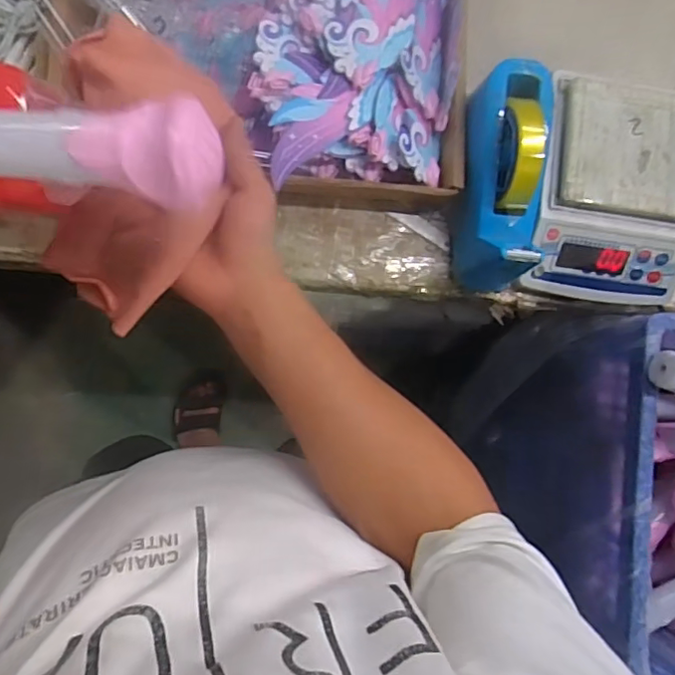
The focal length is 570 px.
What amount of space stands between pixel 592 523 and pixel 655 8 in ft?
1.994

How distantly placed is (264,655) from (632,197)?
0.512 m

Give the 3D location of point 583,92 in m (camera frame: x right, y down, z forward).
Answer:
(0.241, -0.241, 0.533)

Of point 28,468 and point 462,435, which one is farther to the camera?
point 28,468

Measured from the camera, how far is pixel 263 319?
1.214 feet

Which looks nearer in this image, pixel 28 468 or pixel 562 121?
pixel 562 121

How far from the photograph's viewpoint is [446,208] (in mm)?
589

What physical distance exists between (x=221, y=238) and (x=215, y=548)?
186 millimetres

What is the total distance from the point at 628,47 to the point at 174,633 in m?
0.752

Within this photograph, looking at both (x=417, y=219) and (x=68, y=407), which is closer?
(x=417, y=219)

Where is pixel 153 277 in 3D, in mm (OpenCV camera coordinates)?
(-115, -38, 361)

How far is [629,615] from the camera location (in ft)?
1.702

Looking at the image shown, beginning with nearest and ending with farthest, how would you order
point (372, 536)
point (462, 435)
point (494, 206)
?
point (372, 536) < point (494, 206) < point (462, 435)

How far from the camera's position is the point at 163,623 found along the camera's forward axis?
0.275 meters

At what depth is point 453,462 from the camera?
358 mm

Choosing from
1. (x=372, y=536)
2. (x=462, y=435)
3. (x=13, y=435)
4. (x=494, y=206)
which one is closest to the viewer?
(x=372, y=536)

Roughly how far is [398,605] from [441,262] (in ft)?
1.283

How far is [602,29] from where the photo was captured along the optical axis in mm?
657

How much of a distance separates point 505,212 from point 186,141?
1.117 feet

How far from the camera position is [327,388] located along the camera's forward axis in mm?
356

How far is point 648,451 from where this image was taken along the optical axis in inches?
20.14

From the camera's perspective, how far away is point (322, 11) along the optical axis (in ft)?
1.686

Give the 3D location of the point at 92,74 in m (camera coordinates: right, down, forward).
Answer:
(-0.153, -0.165, 0.354)
